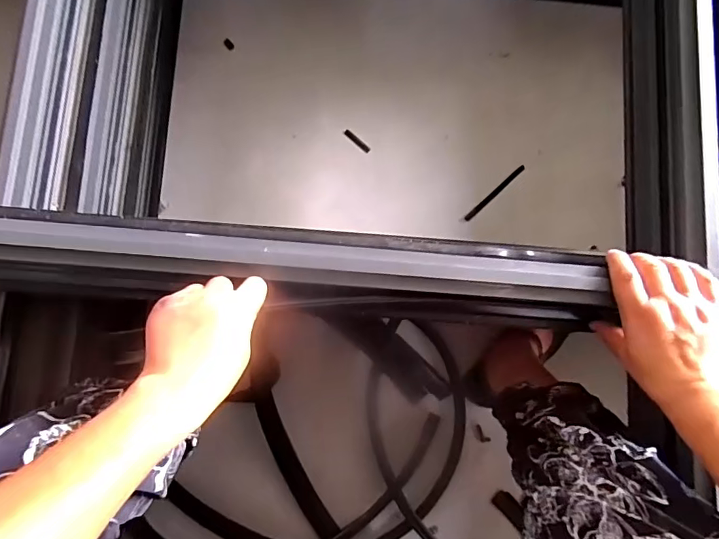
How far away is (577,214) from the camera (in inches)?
32.46

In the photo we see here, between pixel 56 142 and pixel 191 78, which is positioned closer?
pixel 56 142

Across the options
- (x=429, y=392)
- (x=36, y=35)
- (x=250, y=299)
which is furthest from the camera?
(x=429, y=392)

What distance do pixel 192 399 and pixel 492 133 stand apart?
0.726 meters

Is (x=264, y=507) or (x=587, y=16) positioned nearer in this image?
(x=264, y=507)

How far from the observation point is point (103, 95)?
605 millimetres

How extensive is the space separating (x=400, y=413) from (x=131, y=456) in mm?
545

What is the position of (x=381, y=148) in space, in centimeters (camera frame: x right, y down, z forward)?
(4.0, -22.0, 85.7)

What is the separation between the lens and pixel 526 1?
86.0 centimetres

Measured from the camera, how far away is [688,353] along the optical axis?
1.293ft

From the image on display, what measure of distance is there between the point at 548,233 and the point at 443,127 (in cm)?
26.7

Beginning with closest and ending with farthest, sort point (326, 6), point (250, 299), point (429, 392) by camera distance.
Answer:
point (250, 299), point (429, 392), point (326, 6)

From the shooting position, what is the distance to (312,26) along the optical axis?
87.7cm

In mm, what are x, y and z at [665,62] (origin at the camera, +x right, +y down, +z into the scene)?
(335, -227, 513)

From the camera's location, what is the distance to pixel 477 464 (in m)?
0.823

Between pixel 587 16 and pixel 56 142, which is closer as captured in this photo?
pixel 56 142

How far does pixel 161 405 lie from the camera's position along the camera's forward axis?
0.322m

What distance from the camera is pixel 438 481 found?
0.749 m

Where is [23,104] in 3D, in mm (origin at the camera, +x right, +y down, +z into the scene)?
(-359, -176, 513)

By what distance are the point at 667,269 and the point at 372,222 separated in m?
0.511

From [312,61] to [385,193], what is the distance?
0.280m

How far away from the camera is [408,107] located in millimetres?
875

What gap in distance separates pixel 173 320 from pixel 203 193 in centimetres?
51.2
